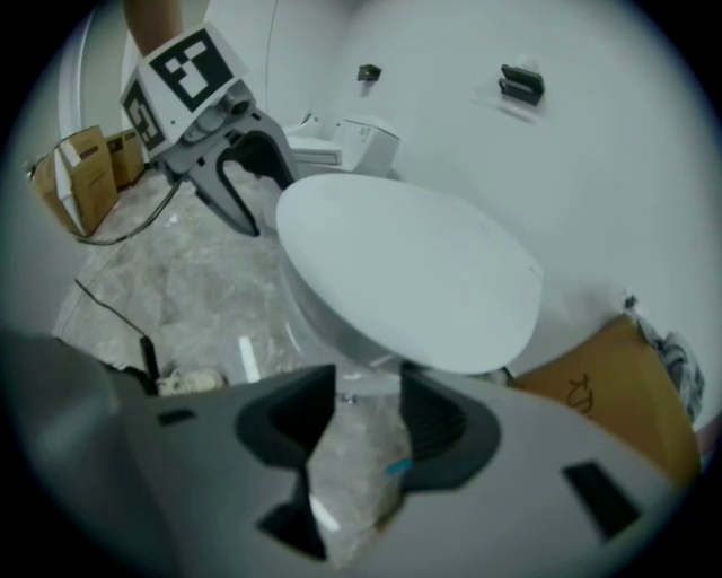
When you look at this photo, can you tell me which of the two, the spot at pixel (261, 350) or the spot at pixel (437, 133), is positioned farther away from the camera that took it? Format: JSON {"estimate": "spot at pixel (437, 133)"}
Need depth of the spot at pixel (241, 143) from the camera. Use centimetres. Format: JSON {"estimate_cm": 12.9}
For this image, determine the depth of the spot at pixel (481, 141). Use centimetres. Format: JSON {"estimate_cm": 52.1}
